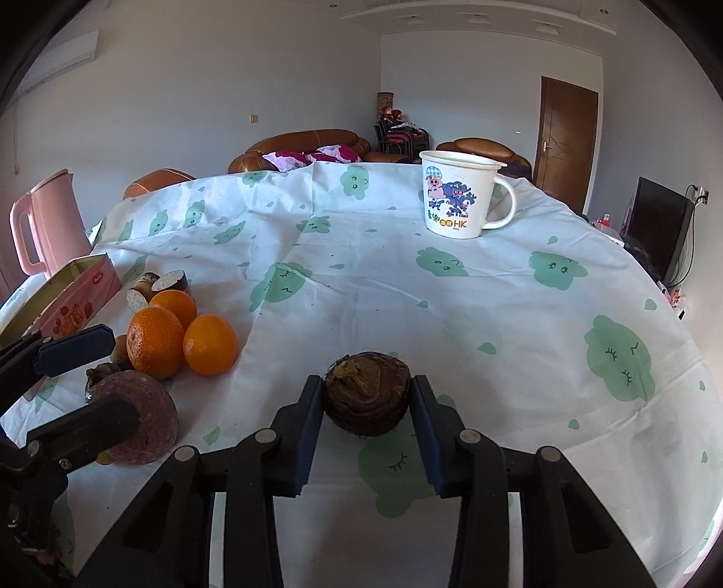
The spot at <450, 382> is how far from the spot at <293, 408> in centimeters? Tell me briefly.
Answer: Close to 9.3 centimetres.
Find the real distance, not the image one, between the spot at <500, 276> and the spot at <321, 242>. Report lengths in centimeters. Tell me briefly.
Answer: Roughly 19.0 centimetres in a straight line.
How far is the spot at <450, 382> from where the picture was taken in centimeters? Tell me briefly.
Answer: Estimated at 14.9 centimetres.
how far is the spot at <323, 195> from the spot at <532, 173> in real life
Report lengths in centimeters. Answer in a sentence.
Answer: It's about 413.6 centimetres.
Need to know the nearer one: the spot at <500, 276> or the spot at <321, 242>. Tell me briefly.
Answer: Going with the spot at <500, 276>.
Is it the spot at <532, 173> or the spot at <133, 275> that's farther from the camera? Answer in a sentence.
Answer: The spot at <532, 173> is the farther one.
